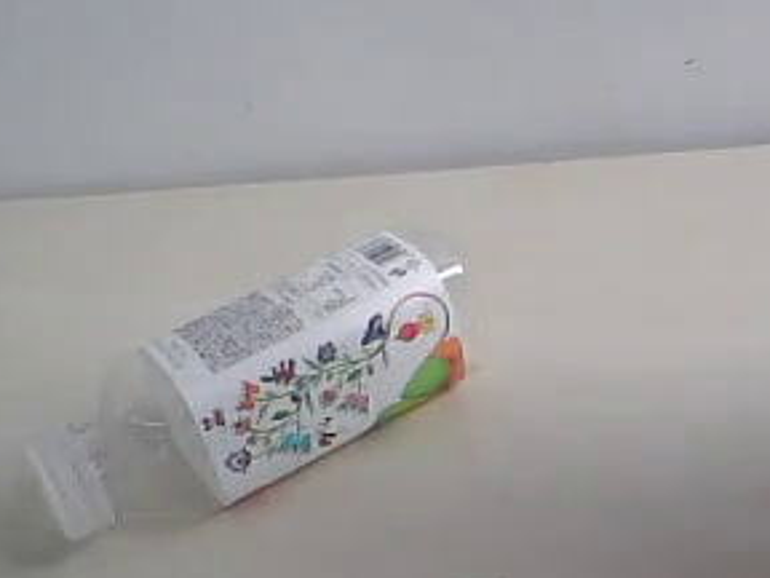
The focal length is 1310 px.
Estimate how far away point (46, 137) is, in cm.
81.0
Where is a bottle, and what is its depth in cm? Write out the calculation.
Position in the image: (274, 400)
Edges: (203, 313), (286, 478)
Size in pixels = √((286 - 203)² + (478 - 313)²) = 185 px
Real size ≈ 7.2 cm
Depth = focal length × real size / size in pixels = 1310 × 7.2 / 185 = 51.0 cm
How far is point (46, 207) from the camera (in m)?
0.80
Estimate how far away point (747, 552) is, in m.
0.43
